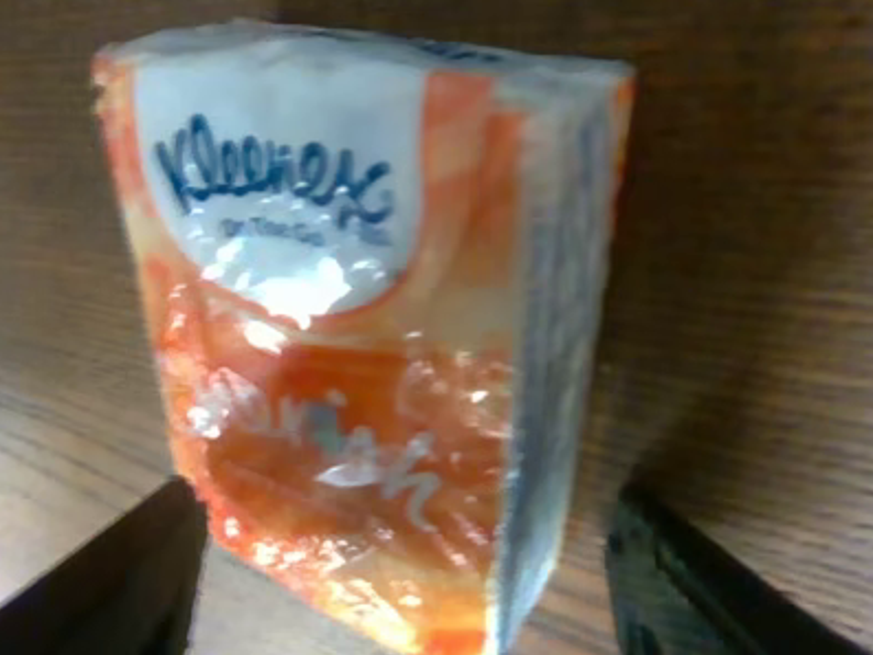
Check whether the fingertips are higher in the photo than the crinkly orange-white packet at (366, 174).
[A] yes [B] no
B
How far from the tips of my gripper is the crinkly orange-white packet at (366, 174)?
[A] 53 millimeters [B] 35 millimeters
A
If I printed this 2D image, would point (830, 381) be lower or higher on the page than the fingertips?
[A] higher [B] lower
A
